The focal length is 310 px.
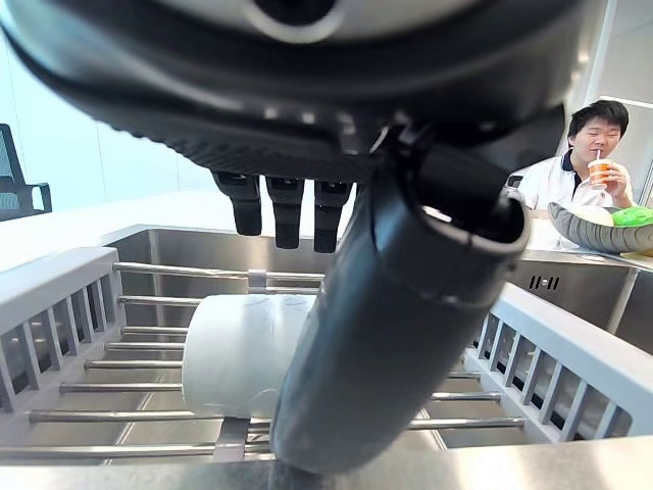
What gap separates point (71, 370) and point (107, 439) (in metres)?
0.05

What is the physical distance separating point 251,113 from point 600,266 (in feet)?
1.71

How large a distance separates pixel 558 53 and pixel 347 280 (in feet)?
0.16

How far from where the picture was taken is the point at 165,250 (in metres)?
0.35

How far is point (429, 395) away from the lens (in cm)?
7.1

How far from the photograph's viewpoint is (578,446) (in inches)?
3.73

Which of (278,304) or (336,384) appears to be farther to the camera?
(278,304)

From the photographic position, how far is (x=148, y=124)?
0.06m

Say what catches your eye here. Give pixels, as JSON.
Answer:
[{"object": "cup", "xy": [239, 353]}]

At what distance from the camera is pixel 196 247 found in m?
0.36

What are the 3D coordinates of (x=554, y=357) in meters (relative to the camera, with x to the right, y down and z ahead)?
(0.124, 0.058, 0.181)

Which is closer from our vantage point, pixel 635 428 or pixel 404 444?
pixel 635 428

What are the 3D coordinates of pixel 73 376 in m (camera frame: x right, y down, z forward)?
(-0.164, 0.072, 0.190)

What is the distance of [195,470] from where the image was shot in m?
0.08

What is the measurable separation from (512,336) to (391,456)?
17.3 centimetres

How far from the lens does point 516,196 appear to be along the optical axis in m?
0.06

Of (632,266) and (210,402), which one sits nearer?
(210,402)

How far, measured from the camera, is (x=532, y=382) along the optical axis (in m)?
0.20
